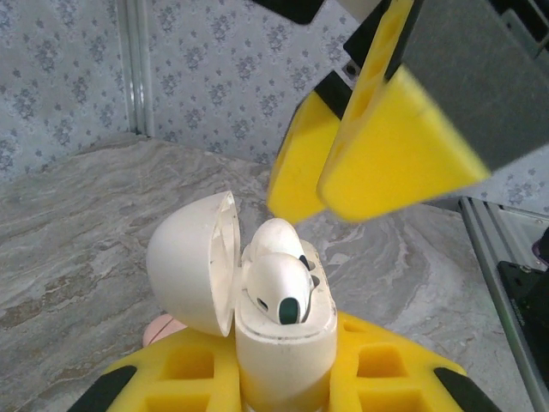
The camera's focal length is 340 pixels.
**Depth estimate for the spot at (529, 224), please. I need it in cm. Tell me briefly.**
Along the camera's viewing axis, the spot at (529, 224) is 61.4 cm out.

**What's the as-the-crow-flies distance from the spot at (101, 356) to the proud-sitting earbuds at (276, 283), in cm? Tell me briefly.**
Between the spot at (101, 356) and the proud-sitting earbuds at (276, 283), the distance is 31.1 cm.

**Where along the depth axis is the proud-sitting earbuds at (276, 283), counting from the camera, in cm? Tell me briefly.**
The range from the camera to the proud-sitting earbuds at (276, 283) is 6.0 cm.

**If I'm looking through this camera, how far away is the spot at (452, 372), in cm? Tell me briefly.**
The spot at (452, 372) has a depth from the camera of 5.7 cm.

**I'd like the distance from the camera to the spot at (477, 265). I need it in cm. Tell me briefly.**
The distance between the lens and the spot at (477, 265) is 49.3 cm.

**How far back from the lens is the spot at (318, 36), in cm? Tell me briefly.**
From where the picture was taken, the spot at (318, 36) is about 58.9 cm away.

**Checking: how far is the spot at (234, 306) from my camera right now, in cm? Tell me briefly.**
The spot at (234, 306) sits 6.5 cm from the camera.

**At what distance from the camera does the spot at (101, 356) appear, in cm? Tell me briefly.**
In this image, the depth of the spot at (101, 356) is roughly 30.0 cm.

